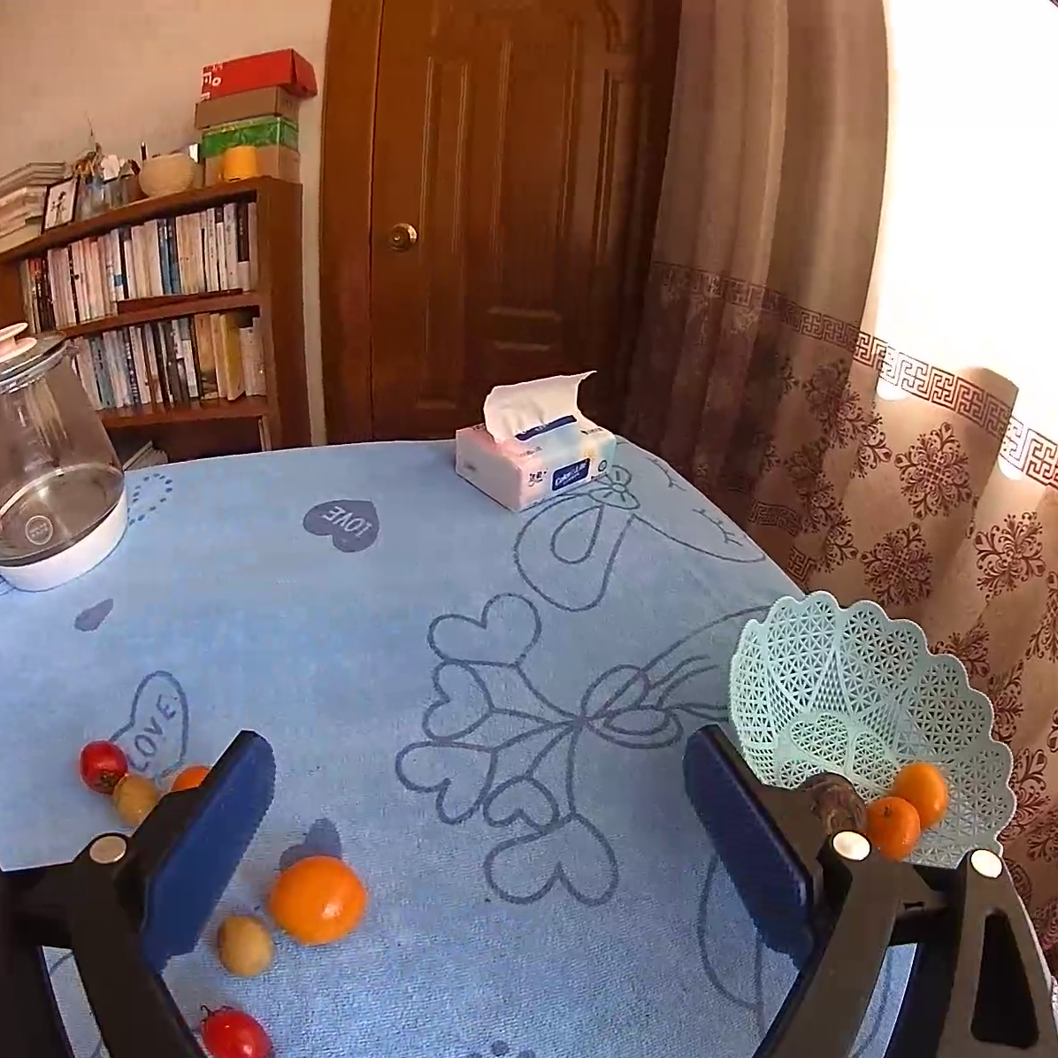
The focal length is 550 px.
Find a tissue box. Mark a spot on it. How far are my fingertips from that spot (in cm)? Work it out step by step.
Where the fingertips would meet: pixel (477, 723), depth ≈ 13.1 cm
Tissue box: pixel (550, 459), depth ≈ 45.9 cm
Ahead = object depth − fingertip depth = 45.9 − 13.1 = 32.8 cm
Right of the fingertips ≈ 6.2 cm
Down from the fingertips ≈ -14.0 cm
Total distance = √(ahead² + right² + down²) = √(32.8² + 6.2² + (-14.0)²) = 36.2 cm
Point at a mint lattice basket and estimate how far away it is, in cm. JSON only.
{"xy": [830, 686], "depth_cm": 31.0}
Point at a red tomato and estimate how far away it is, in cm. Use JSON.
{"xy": [103, 762], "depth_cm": 22.4}
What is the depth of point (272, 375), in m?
1.089
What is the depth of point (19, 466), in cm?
30.3
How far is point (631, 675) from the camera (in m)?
0.329
